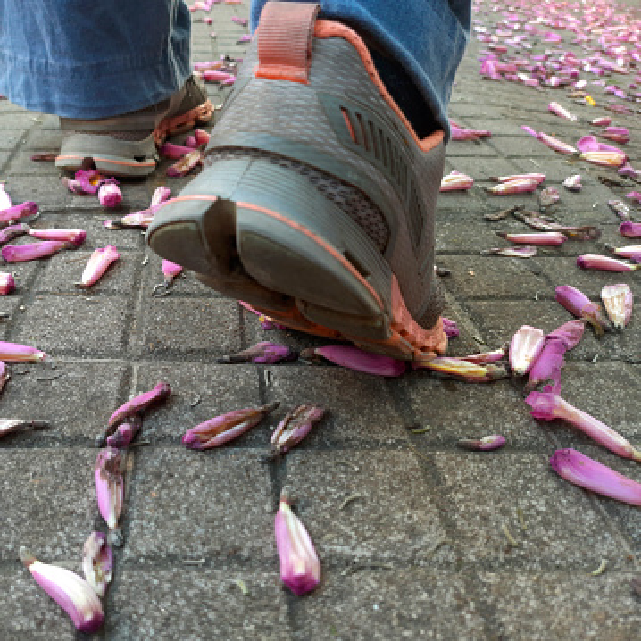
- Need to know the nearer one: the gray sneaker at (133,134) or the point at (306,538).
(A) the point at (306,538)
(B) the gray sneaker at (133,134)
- (A)
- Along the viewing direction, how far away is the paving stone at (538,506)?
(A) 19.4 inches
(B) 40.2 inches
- (A)
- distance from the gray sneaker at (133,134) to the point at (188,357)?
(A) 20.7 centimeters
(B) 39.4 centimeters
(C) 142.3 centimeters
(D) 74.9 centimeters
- (B)
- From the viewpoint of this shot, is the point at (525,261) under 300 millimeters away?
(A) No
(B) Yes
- (A)
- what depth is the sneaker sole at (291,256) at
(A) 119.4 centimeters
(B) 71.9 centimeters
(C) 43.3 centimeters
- (C)
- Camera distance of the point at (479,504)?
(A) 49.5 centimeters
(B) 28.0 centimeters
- (A)
